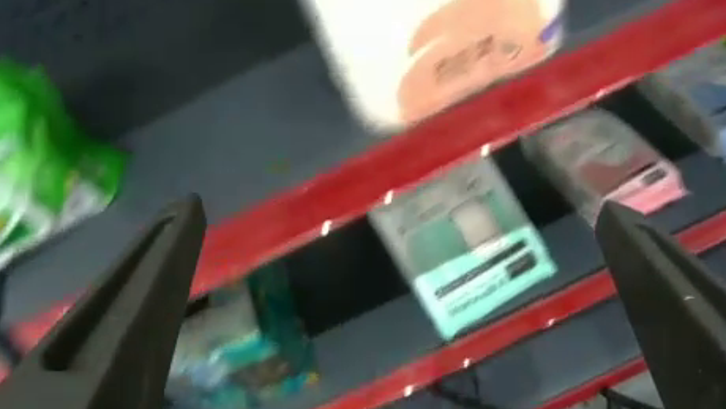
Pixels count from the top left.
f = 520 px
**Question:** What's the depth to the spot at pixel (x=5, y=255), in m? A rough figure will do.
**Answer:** The spot at pixel (x=5, y=255) is at a depth of 0.36 m.

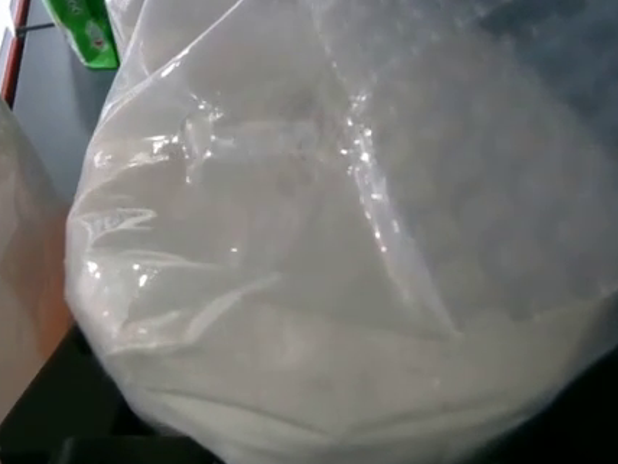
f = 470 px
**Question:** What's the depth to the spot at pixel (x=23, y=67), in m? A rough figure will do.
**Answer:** The spot at pixel (x=23, y=67) is at a depth of 0.37 m.

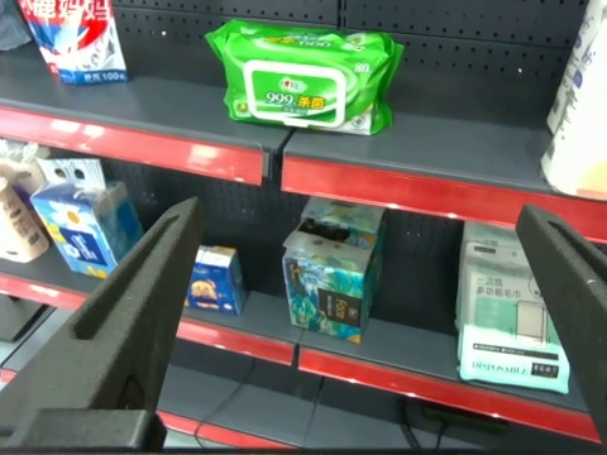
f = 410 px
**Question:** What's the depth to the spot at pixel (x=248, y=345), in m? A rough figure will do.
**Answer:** The spot at pixel (x=248, y=345) is at a depth of 0.73 m.

